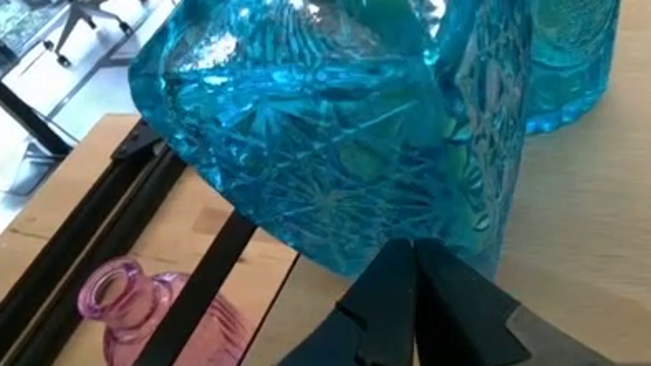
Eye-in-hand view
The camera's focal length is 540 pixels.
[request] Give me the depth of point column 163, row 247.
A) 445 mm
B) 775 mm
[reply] A
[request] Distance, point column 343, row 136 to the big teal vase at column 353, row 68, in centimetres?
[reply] 1.4 cm
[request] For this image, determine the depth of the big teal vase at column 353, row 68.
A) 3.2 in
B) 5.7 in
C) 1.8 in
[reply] A
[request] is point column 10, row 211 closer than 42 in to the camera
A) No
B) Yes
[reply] A
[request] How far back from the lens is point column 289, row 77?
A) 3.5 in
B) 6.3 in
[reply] A
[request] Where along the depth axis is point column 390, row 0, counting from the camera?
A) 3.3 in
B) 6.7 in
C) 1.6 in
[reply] A
